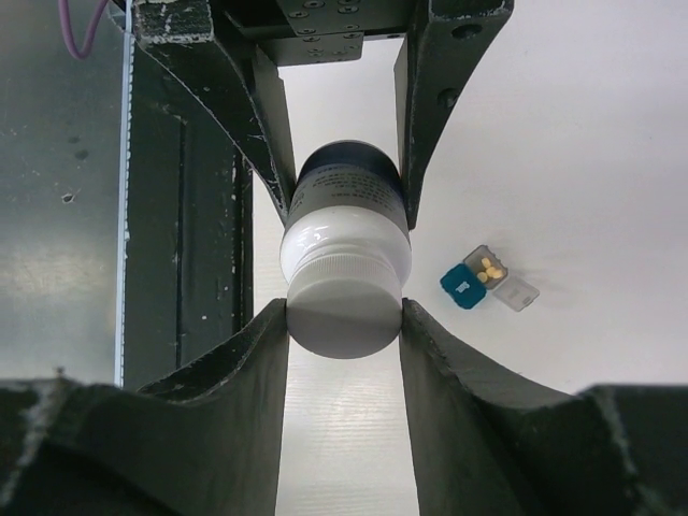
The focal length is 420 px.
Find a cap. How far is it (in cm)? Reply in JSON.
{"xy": [342, 296], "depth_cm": 13.3}
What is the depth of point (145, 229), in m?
0.446
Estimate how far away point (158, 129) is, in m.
0.453
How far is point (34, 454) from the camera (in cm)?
3.4
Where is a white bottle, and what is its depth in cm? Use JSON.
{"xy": [345, 257], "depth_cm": 13.5}
